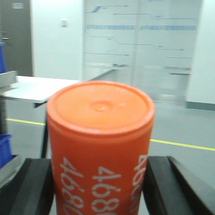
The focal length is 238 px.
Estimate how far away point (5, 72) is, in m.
1.37
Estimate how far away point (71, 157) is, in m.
0.08
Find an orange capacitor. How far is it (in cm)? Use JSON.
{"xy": [99, 154], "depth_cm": 7.9}
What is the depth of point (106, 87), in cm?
10.2
